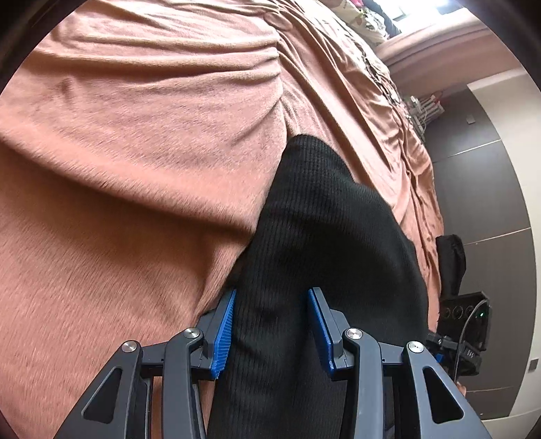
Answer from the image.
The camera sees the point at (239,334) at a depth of 0.084 m.
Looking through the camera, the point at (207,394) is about 0.071 m away.
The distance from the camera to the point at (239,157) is 0.126 m.
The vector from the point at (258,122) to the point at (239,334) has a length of 0.137 m.
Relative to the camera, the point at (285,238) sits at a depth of 0.105 m.
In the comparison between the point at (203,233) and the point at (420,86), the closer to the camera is the point at (203,233).
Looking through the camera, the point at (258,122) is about 0.145 m away.
